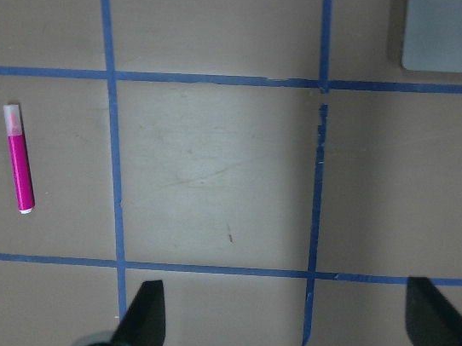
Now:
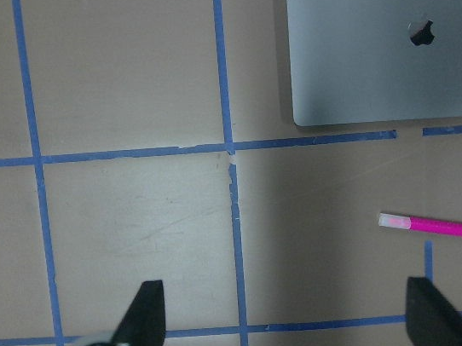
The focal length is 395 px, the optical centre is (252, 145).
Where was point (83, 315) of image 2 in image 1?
[147, 243]
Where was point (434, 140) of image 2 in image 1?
out of view
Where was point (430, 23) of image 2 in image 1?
out of view
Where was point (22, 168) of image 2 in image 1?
[94, 81]
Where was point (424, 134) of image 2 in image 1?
out of view
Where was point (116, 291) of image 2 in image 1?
[184, 223]
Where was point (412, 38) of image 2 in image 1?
out of view
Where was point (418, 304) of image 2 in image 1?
on the gripper
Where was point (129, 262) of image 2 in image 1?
[203, 196]
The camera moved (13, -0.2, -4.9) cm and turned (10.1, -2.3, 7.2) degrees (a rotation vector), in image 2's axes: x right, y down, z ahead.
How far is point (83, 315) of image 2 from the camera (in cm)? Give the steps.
Match in image 1: (147, 243)
Lens distortion: small
Corrected for the turn = (147, 243) rotated by (-10.1, 2.3, -7.2) degrees = (176, 332)
Parallax in x = 176 - 83 = 93 px
Pixels from centre = 176 - 252 = -76 px
Depth = (focal length × move right - pixels from centre × move ahead) / parallax = (395 × 13 - (-76) × (-4.9)) / 93 = (5135 - 372.4) / 93 = 4762.6 / 93 = 51.2 cm
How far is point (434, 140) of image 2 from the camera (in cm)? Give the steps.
Match in image 1: out of view, so can't triangulate
Depth ≈ 48.8 cm
